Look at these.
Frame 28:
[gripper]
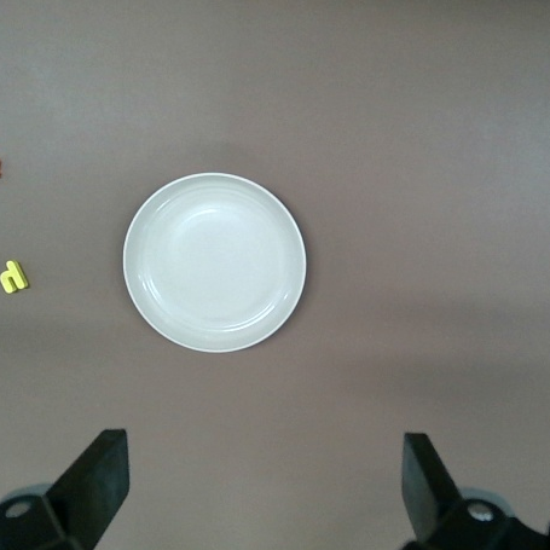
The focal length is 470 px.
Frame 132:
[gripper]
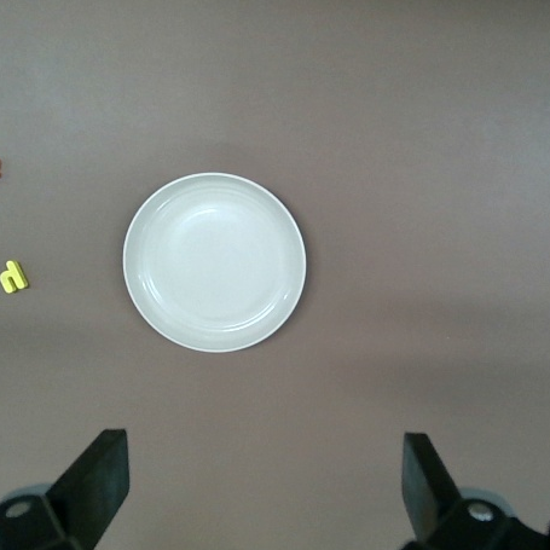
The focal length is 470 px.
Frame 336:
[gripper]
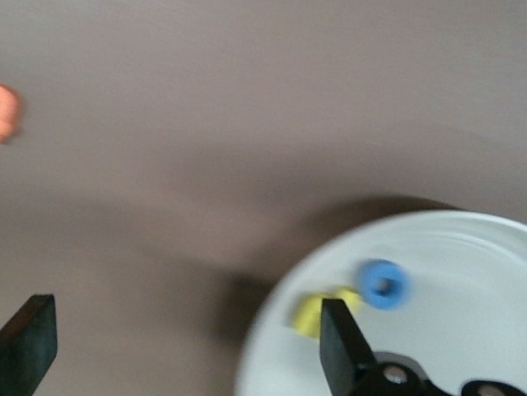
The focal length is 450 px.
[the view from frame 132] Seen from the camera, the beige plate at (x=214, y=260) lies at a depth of 529 mm.
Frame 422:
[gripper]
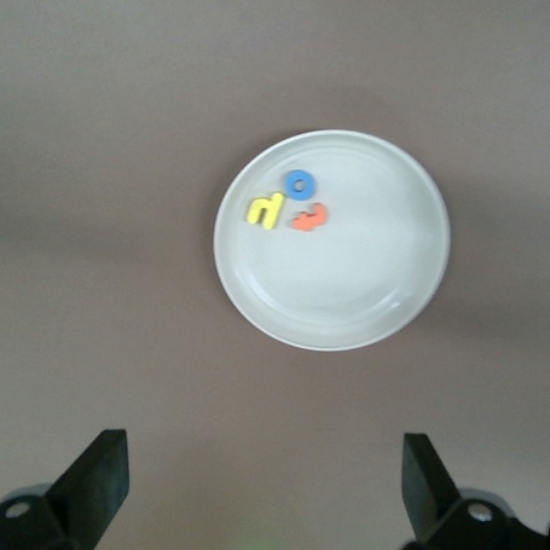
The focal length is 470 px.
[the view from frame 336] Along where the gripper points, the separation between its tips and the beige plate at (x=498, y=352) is 70 mm.
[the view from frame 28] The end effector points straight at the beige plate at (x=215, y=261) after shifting 81 mm left and 29 mm up.
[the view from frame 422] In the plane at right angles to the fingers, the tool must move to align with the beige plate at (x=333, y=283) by 43 mm right and 18 mm up.
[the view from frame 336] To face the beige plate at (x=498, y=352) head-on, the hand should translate 162 mm right and 62 mm down.
